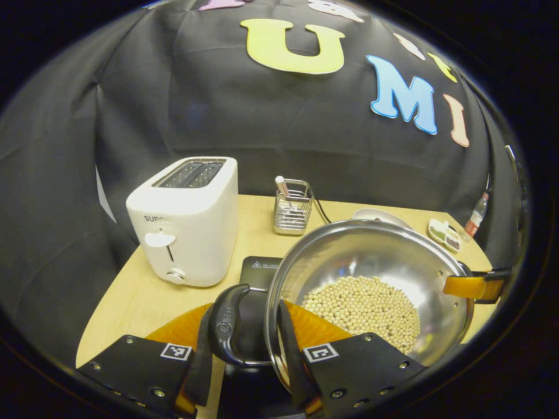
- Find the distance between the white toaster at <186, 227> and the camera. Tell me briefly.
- 18.3 cm, roughly.
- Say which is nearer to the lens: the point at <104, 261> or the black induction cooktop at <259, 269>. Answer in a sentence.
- It looks like the black induction cooktop at <259, 269> is nearer.
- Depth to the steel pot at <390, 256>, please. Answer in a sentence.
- It's 24.6 cm away.
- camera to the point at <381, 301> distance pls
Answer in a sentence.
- The point at <381, 301> sits about 20.3 cm away.
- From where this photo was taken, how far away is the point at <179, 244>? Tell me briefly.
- 19.5 cm, roughly.
